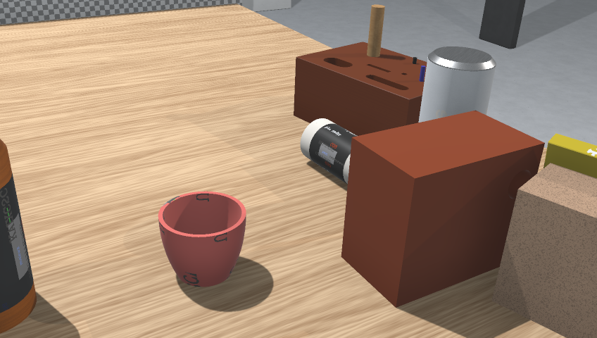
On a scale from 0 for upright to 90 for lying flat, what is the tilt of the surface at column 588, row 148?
79 deg
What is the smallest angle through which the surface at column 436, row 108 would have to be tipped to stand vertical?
0 deg
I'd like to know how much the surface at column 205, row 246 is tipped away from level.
87 deg
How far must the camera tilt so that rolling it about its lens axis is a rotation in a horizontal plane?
63 deg
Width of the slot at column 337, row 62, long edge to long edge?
20 millimetres
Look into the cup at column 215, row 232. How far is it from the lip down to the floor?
41 millimetres
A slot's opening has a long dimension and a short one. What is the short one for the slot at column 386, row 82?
12 millimetres
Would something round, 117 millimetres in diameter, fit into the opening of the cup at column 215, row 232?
no
